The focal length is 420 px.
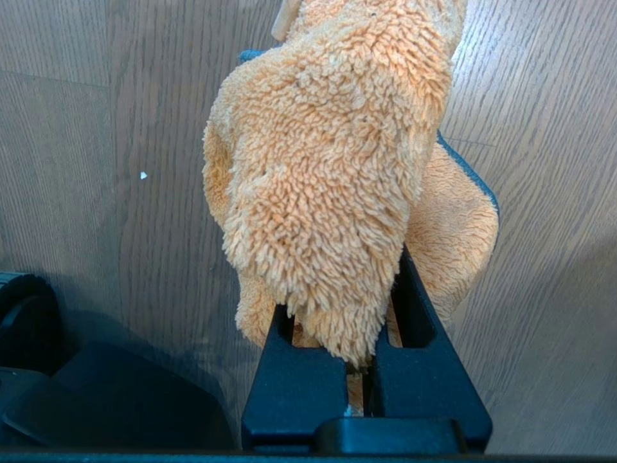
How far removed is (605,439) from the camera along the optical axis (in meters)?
0.572

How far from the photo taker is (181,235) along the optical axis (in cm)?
46.0

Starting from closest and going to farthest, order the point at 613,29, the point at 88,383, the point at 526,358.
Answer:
the point at 613,29, the point at 88,383, the point at 526,358

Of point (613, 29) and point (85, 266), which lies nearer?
point (613, 29)

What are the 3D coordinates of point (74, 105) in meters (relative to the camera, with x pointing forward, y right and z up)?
(0.402, -0.231, 0.124)

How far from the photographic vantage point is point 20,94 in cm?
39.8

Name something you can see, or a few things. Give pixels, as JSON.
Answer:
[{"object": "cloth", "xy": [333, 161]}]

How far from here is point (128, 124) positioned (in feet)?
1.342

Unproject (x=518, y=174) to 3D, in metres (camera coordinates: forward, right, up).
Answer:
(0.416, 0.211, 0.058)

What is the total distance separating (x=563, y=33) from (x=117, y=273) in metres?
0.517

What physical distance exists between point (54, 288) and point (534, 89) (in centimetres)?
56.5

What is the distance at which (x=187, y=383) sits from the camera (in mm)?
498

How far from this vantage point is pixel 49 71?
389 millimetres

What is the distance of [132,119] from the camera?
1.336 feet

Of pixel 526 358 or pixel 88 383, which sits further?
pixel 526 358

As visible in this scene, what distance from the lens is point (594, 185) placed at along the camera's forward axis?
415mm

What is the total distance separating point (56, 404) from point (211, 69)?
312mm

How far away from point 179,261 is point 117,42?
0.231m
